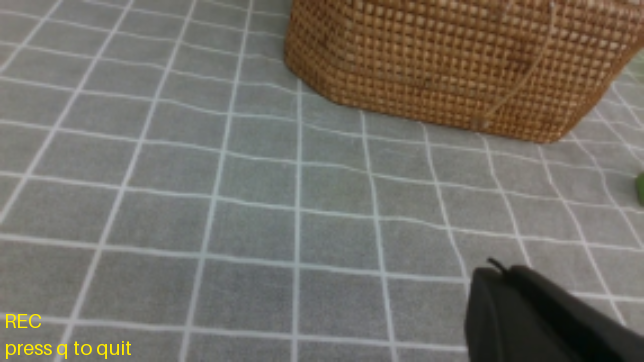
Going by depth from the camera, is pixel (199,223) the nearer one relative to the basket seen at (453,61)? yes
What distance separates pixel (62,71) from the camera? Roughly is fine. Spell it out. thirty-one centimetres
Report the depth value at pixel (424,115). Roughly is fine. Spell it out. thirty-seven centimetres
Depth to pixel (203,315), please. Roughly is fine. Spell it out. twenty-two centimetres
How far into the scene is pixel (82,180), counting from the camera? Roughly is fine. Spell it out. twenty-six centimetres
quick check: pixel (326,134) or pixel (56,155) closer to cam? pixel (56,155)
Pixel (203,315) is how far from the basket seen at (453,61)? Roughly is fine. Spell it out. twenty-four centimetres
